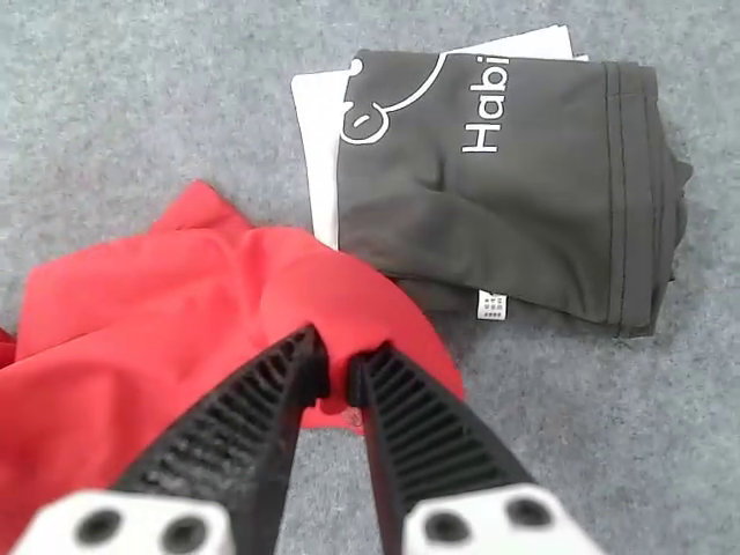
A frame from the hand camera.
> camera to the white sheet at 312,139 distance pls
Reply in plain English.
Looks like 30.8 cm.
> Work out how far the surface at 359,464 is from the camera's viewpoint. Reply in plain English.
Approximately 27.6 cm.
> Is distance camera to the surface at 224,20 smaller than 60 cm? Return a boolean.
true
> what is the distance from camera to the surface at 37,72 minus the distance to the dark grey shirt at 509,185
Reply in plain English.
5.5 cm more distance.
